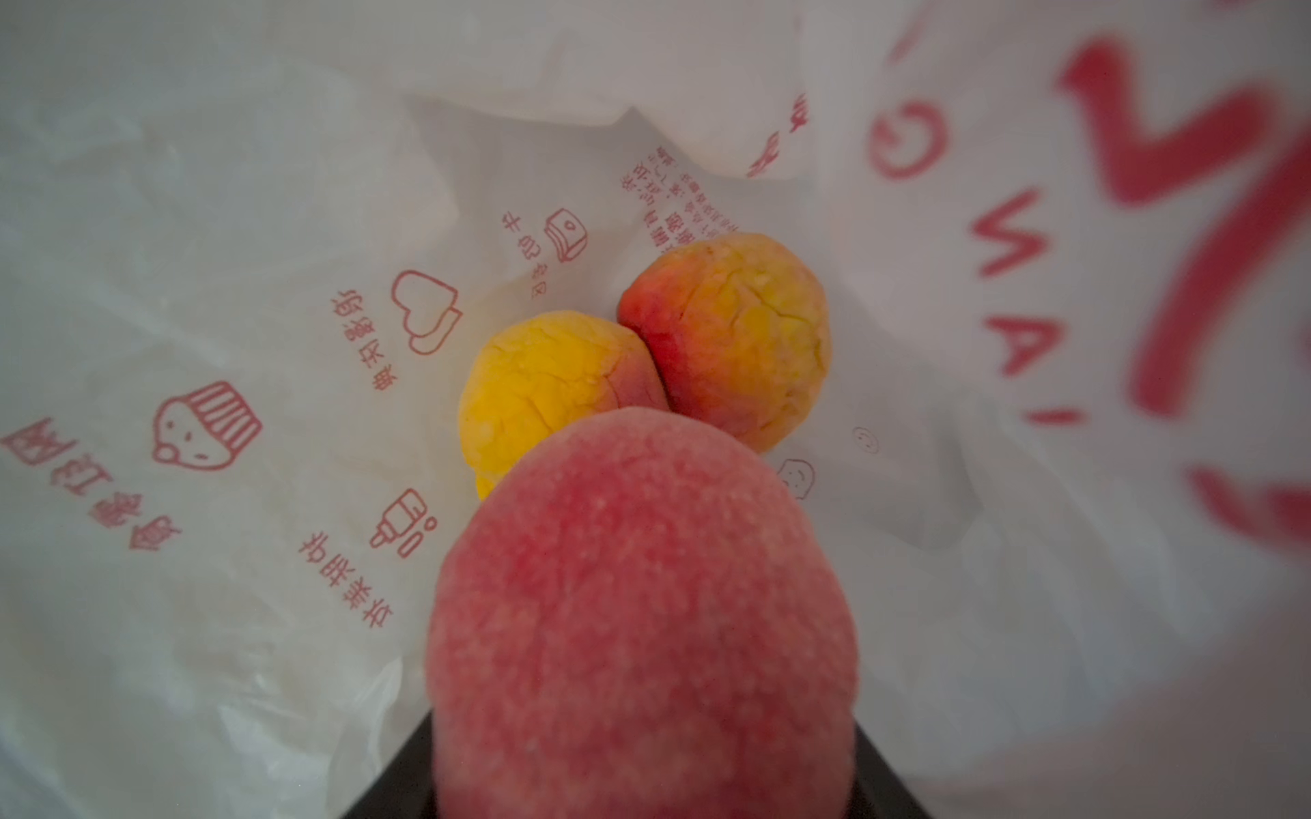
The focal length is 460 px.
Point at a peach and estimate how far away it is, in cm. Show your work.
Pixel: (726, 308)
Endpoints: (663, 254), (808, 412)
Size in the image = √((808 − 663)² + (412 − 254)²) = 214 px
Real size ≈ 6.5 cm
Depth = focal length × real size ÷ size in the image = 460 × 6.5 ÷ 214 = 14.0 cm
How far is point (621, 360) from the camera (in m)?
0.121
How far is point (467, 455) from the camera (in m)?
0.126
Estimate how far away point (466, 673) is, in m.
0.063
